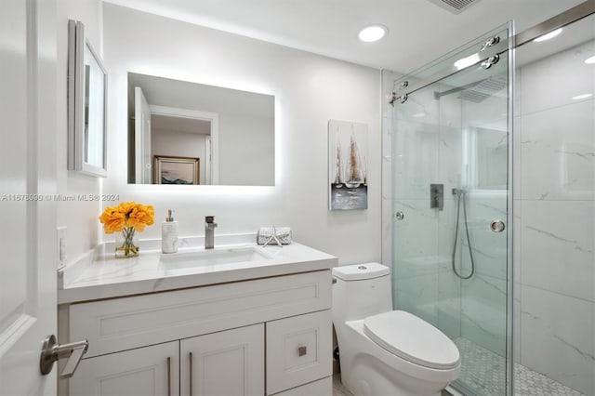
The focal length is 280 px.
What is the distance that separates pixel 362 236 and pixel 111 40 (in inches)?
75.2

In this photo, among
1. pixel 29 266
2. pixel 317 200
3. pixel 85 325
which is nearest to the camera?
pixel 29 266

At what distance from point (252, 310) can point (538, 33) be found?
185 centimetres

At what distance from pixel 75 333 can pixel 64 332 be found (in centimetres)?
3

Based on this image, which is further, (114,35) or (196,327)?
(114,35)

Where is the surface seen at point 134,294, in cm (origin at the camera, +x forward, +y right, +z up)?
(99, -57, -33)

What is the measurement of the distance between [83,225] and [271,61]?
1.37 m

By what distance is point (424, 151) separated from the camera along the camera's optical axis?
6.48 feet

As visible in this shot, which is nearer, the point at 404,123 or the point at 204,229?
the point at 204,229

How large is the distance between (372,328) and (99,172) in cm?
155

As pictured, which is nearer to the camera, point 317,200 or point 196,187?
point 196,187

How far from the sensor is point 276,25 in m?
1.61

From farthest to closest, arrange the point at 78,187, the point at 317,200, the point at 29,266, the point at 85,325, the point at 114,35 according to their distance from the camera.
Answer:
the point at 317,200
the point at 114,35
the point at 78,187
the point at 85,325
the point at 29,266

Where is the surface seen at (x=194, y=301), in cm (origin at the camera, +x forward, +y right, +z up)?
(107, -39, -39)

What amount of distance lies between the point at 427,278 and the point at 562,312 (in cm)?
78

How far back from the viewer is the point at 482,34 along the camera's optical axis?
67.0 inches

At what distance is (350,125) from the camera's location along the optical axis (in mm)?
2051

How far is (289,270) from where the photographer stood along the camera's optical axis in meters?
1.23

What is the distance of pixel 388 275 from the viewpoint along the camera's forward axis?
191 centimetres

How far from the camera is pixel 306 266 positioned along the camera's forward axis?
1.27 m

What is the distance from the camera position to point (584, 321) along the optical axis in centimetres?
166

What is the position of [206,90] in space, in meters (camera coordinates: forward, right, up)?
(1.64, -0.52, 0.62)

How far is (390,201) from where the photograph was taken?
221 centimetres
